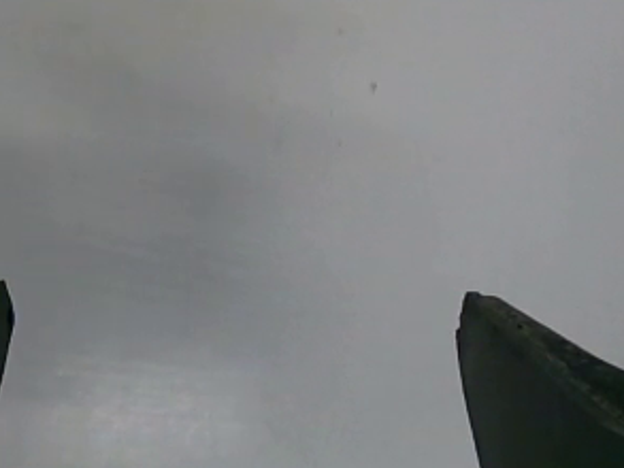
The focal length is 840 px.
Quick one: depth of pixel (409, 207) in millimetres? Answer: 315
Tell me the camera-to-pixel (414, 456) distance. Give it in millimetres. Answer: 347
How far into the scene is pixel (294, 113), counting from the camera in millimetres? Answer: 281
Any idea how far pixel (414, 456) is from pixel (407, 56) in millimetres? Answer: 162
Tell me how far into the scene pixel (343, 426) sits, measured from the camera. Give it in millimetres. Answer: 325
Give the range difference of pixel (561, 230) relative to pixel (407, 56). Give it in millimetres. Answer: 60
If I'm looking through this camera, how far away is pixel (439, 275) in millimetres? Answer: 331
